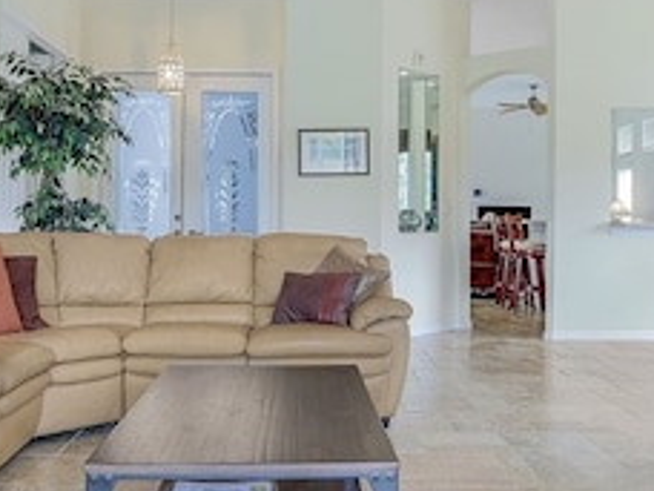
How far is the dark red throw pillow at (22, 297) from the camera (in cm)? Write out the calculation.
Endpoints: (19, 254), (30, 331)
True size ≈ 39.4 cm
Size in the image = √((30 - 19)² + (331 - 254)²) = 78 px
Focal length ≈ 750 px
Depth = focal length · true size / size in the image = 750 · 39.4 / 78 = 378.8 cm
